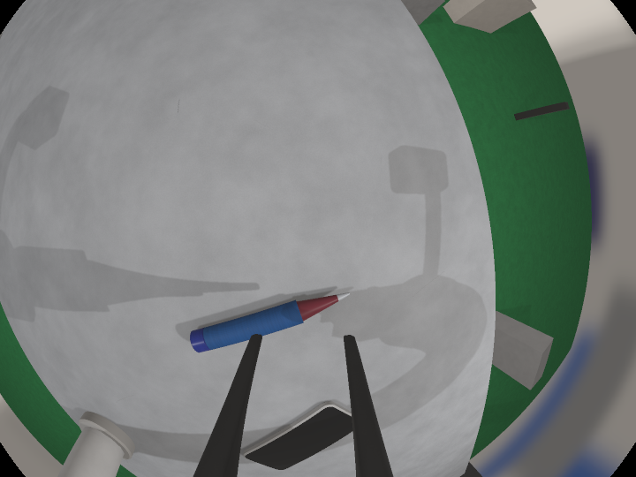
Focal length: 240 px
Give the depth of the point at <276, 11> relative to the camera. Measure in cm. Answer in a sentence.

By my estimate, the point at <276, 11> is 14.1 cm from the camera.

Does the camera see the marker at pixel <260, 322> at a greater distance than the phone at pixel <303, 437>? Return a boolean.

False

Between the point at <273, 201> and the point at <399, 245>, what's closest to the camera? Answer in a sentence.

From the camera's viewpoint, the closer of the point at <273, 201> and the point at <399, 245> is the point at <273, 201>.

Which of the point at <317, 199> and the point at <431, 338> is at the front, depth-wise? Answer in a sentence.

Comparing the point at <317, 199> with the point at <431, 338>, the nearer to the camera is the point at <317, 199>.

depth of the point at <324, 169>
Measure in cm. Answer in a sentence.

The depth of the point at <324, 169> is 17.2 cm.

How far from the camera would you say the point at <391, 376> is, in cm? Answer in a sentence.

The image puts the point at <391, 376> at a depth of 21.6 cm.

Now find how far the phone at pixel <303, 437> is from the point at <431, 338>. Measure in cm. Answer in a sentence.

The point at <431, 338> and the phone at pixel <303, 437> are 18.2 cm apart.

